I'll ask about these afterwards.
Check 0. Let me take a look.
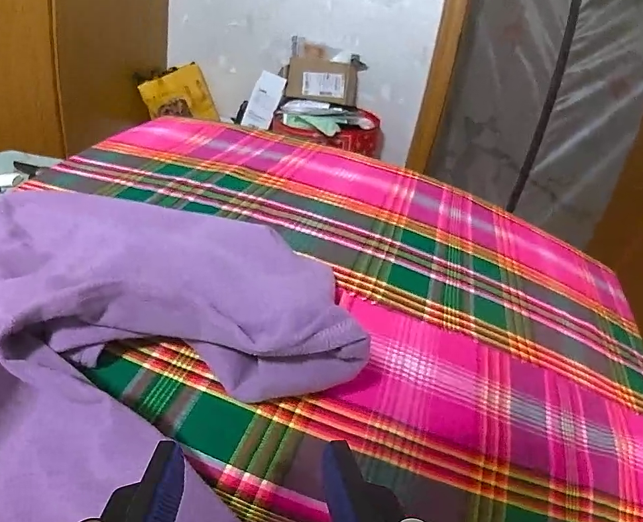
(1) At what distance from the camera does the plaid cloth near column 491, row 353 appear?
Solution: 0.305 metres
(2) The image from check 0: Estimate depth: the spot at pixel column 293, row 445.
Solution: 0.208 metres
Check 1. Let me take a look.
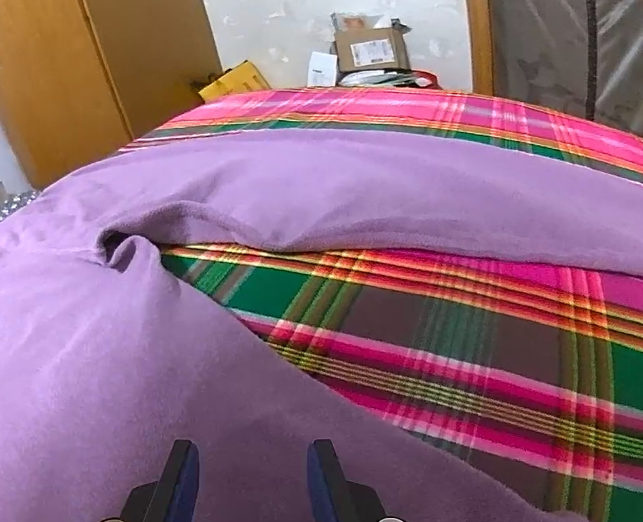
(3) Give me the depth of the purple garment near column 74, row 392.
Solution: 0.168 metres
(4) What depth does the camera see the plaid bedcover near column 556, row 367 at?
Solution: 0.159 metres
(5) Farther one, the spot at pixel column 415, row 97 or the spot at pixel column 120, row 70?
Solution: the spot at pixel column 120, row 70
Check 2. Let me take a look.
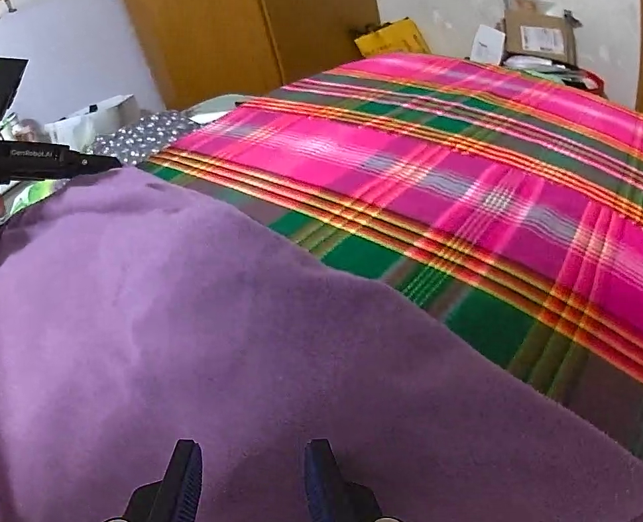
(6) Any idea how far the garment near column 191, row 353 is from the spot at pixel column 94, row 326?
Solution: 0.074 metres
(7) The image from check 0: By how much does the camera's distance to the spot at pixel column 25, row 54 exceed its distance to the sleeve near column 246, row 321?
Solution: 0.645 metres
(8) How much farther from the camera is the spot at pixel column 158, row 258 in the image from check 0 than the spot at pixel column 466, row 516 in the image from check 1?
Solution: 0.126 metres
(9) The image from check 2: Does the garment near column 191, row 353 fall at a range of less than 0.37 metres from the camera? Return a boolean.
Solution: true
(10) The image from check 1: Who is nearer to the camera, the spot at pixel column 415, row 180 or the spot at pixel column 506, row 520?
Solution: the spot at pixel column 506, row 520
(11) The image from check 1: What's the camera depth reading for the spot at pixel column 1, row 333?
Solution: 0.216 metres
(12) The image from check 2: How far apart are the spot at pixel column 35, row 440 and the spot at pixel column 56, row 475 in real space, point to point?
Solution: 0.026 metres
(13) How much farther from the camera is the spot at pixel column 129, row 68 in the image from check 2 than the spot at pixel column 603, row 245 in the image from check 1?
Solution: 1.312 metres
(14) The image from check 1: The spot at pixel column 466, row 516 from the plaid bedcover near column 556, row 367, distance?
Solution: 0.086 metres
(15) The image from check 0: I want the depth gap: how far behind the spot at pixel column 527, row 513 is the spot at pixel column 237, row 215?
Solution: 0.194 metres
